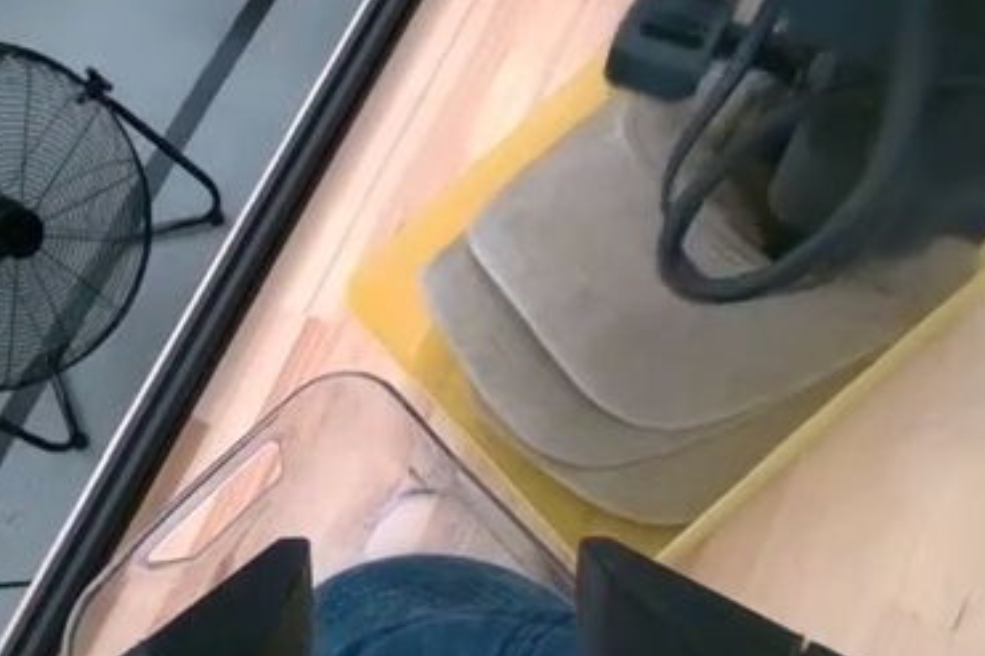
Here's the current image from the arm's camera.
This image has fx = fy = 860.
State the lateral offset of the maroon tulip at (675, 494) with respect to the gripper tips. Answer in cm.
This photo doesn't show any maroon tulip.
